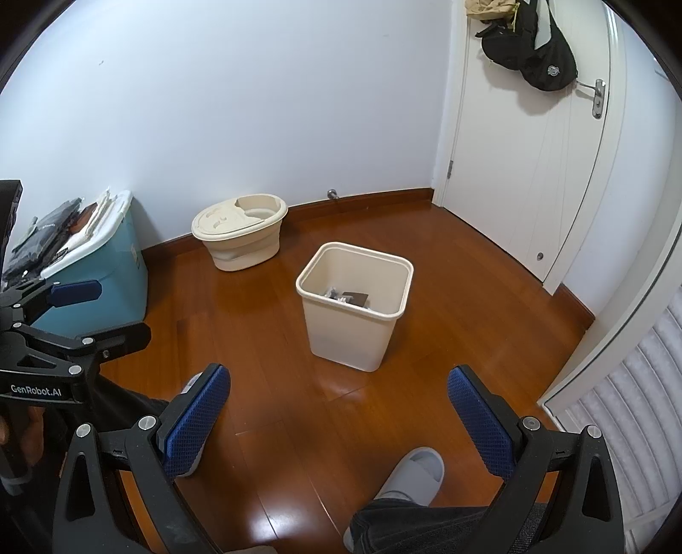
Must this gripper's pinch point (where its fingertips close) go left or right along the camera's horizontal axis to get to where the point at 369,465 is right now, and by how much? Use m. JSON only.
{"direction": "right", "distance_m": 0.066}

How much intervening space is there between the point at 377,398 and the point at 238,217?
0.767 m

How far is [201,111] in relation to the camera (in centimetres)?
75.4

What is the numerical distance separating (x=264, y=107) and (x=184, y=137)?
1.152 feet

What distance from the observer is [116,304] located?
617 millimetres

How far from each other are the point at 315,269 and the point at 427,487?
55.6 centimetres

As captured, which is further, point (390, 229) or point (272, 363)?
point (390, 229)

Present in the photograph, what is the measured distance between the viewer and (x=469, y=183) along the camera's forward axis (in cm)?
128.7

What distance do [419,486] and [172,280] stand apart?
106.8cm

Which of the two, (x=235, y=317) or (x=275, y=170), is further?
(x=275, y=170)

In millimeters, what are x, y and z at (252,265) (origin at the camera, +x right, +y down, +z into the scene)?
(-338, -98, 999)

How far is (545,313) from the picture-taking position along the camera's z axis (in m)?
0.844

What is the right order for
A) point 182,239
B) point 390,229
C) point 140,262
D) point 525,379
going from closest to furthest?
point 525,379 → point 140,262 → point 182,239 → point 390,229

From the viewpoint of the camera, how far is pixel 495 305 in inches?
34.52

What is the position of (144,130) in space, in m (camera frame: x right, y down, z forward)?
(-0.753, -0.621, 0.674)

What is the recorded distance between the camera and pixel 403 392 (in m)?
0.622

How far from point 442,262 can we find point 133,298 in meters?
1.209

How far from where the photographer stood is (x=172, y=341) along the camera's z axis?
703 mm

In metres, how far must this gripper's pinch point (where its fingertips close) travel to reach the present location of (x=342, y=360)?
0.564

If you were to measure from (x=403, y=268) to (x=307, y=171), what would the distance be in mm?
766

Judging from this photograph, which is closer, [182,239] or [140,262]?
[140,262]

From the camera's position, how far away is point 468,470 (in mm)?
449

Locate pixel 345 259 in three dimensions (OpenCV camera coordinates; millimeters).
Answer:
(17, -84, 716)

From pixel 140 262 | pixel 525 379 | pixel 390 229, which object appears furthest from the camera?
pixel 390 229

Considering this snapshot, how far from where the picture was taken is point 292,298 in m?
0.871

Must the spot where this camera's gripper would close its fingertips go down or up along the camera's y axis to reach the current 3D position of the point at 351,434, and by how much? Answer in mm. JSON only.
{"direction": "down", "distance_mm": 292}

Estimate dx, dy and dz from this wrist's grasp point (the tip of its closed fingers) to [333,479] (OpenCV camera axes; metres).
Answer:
(-0.012, 0.362, 0.324)
